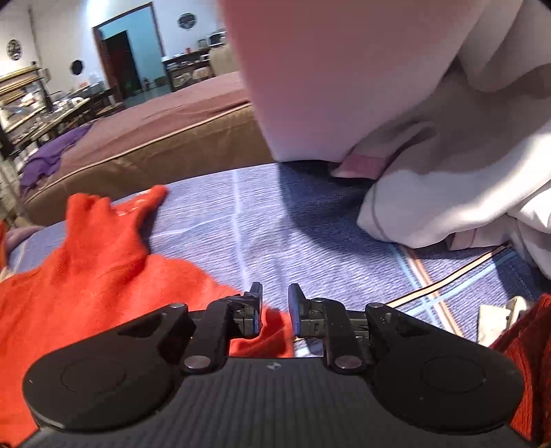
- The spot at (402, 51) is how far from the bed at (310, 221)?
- About 18.6cm
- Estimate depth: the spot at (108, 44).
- About 307.5cm
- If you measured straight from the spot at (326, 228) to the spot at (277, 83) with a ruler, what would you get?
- About 14.9cm
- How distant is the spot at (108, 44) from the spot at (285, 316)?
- About 566.8cm
